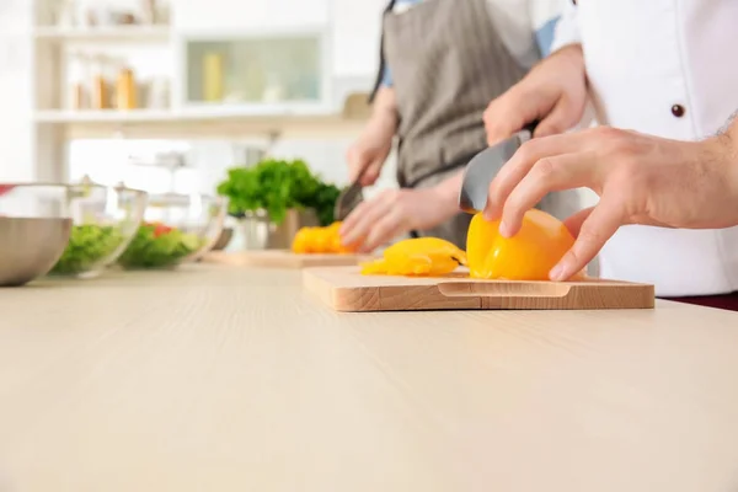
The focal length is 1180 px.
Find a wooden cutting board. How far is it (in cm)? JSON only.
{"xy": [468, 292], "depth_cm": 105.0}
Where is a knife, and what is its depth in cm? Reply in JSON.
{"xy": [488, 170], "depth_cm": 113.7}
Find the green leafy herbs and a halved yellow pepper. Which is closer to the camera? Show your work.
Green leafy herbs: pixel (278, 190), depth ≈ 226.0 cm
Halved yellow pepper: pixel (417, 258), depth ≈ 113.7 cm
Depths: 113.7 < 226.0
Closer to the camera: halved yellow pepper
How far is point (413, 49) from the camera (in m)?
2.040
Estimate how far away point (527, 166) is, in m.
1.068
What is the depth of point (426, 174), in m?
2.015
